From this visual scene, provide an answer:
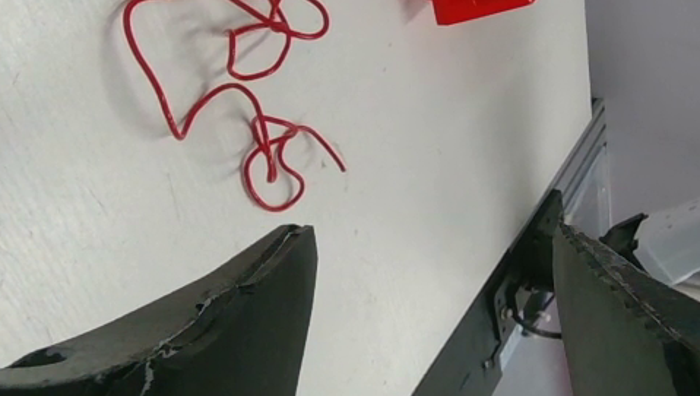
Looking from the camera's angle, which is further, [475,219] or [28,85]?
[475,219]

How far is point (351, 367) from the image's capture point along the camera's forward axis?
1.462 feet

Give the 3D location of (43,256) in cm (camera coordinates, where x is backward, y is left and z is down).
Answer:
(-26.5, 11.7, 2.2)

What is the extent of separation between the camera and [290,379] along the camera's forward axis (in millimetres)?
129

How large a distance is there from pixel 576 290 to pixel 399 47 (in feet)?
1.118

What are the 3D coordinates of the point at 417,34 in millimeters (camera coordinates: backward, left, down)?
(-450, -49, -118)

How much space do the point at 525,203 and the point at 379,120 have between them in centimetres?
29.4

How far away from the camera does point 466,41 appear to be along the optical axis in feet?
1.676

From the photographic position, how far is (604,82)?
82.8 cm

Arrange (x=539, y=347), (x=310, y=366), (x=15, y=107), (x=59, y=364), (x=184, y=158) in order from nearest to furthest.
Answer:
(x=59, y=364) → (x=15, y=107) → (x=184, y=158) → (x=310, y=366) → (x=539, y=347)

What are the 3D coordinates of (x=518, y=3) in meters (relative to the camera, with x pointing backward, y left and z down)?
(-0.421, -0.117, -0.135)

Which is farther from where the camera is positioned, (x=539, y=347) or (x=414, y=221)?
(x=539, y=347)

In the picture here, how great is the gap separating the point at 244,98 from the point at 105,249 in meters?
0.099

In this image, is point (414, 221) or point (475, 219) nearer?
point (414, 221)

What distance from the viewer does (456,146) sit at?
52.3 centimetres

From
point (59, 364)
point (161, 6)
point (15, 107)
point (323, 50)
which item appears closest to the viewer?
point (59, 364)

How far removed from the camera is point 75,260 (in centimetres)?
27.5

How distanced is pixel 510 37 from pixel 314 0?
11.12 inches

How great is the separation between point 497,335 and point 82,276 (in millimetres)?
465

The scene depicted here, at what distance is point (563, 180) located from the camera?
755mm

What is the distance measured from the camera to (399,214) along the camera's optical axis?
0.468 m

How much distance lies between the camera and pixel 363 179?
42.5 cm
